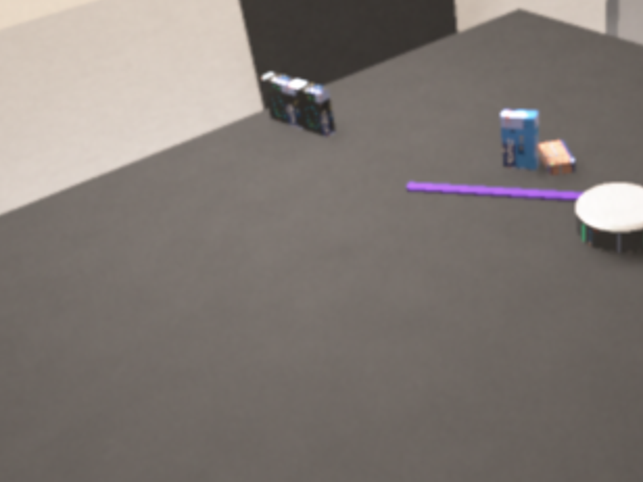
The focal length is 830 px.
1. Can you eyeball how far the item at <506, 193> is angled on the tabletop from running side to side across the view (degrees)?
around 22 deg
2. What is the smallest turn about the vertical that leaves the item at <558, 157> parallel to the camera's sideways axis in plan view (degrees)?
around 89 deg
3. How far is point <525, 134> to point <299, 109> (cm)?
around 33 centimetres
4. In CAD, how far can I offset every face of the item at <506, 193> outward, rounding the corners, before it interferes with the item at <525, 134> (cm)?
around 5 centimetres
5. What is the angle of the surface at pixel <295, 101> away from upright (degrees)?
around 0 deg
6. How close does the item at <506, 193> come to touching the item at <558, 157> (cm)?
around 4 centimetres
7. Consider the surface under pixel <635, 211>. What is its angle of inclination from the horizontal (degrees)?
around 1 deg
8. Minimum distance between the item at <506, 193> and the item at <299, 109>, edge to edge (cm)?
around 19 centimetres
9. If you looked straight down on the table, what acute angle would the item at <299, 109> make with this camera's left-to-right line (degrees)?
around 46 deg
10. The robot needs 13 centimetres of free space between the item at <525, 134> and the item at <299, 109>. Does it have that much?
yes
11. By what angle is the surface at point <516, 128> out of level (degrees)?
around 89 deg
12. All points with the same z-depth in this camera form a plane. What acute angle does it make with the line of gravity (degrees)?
around 34 deg
